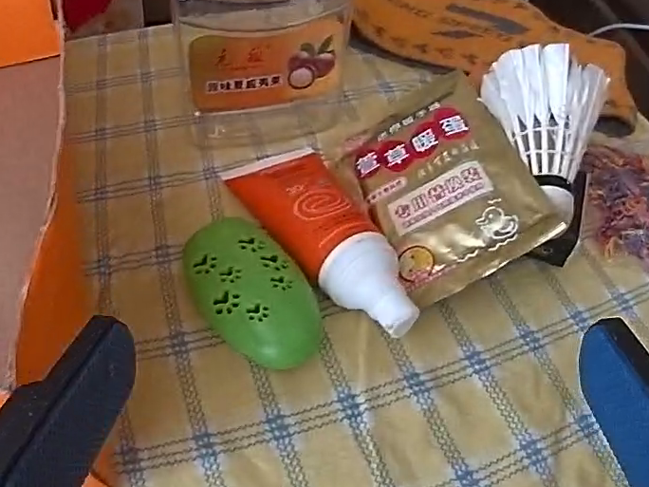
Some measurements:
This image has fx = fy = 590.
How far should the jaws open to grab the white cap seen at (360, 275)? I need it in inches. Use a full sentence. A grasp on the white cap seen at (360, 275) requires a jaw opening of about 1.0 in.
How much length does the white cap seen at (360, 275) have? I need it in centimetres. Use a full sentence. A ruler laid along the white cap seen at (360, 275) would read about 4.3 cm.
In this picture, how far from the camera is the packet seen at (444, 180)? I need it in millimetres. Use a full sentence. Seen from the camera, the packet seen at (444, 180) lies at a depth of 273 mm.
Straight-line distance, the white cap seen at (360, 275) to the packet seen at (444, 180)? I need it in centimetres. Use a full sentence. The white cap seen at (360, 275) and the packet seen at (444, 180) are 6.8 cm apart.
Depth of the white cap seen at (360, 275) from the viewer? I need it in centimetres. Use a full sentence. Looking through the camera, the white cap seen at (360, 275) is about 23.1 cm away.
